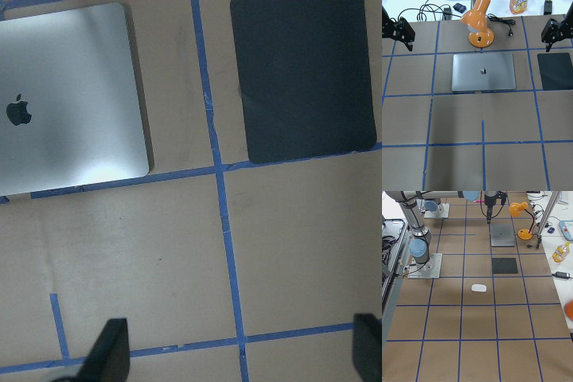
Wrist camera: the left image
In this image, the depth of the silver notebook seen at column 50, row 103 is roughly 47.4 cm.
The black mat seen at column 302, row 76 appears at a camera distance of 45.3 cm.
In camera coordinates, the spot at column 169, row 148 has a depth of 47.8 cm.
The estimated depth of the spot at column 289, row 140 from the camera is 46.6 cm.
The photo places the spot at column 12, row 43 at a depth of 46.7 cm.
